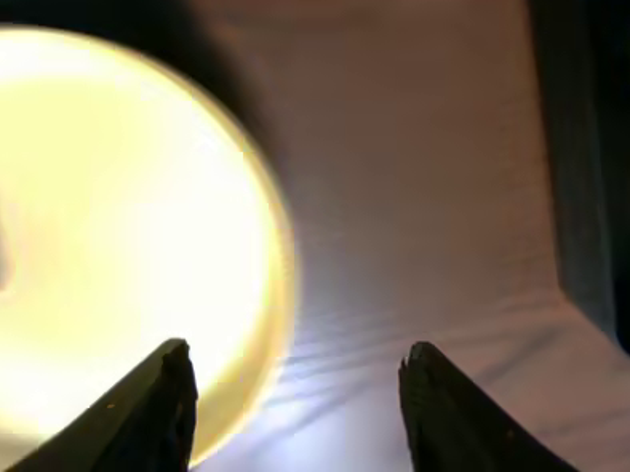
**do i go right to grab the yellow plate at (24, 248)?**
No.

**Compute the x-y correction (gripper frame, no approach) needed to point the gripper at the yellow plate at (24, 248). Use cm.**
10.8 cm to the left, 4.1 cm down.

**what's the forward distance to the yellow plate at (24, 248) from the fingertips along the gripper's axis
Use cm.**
10.2 cm.

